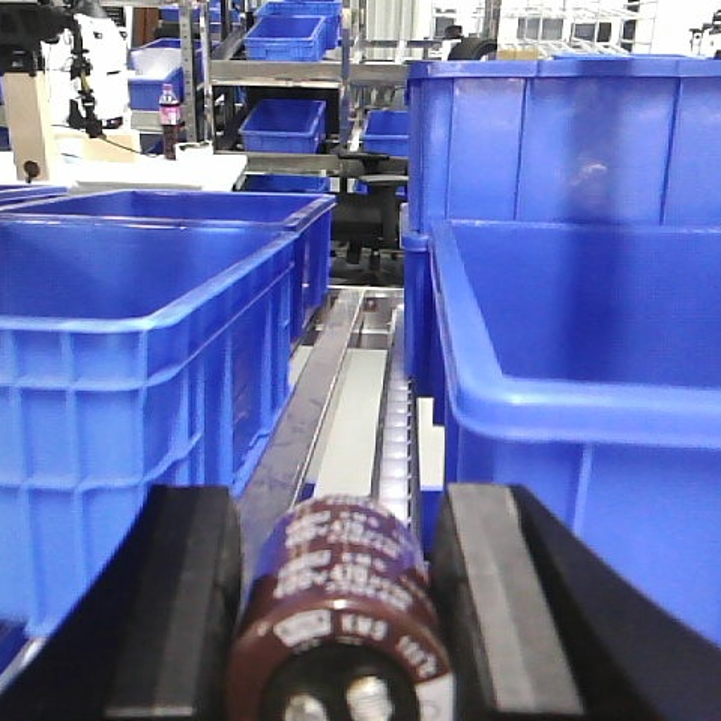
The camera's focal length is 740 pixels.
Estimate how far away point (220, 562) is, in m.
0.095
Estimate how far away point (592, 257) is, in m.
0.666
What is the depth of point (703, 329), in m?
0.661
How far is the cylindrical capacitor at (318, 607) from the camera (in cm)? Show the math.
True span ≈ 2.6 cm
Endpoints: (247, 607), (434, 607)
Apparent span = 434 − 247 = 187 px
Depth = focal length × true span / apparent span = 740 × 2.6 / 187 = 10.3 cm
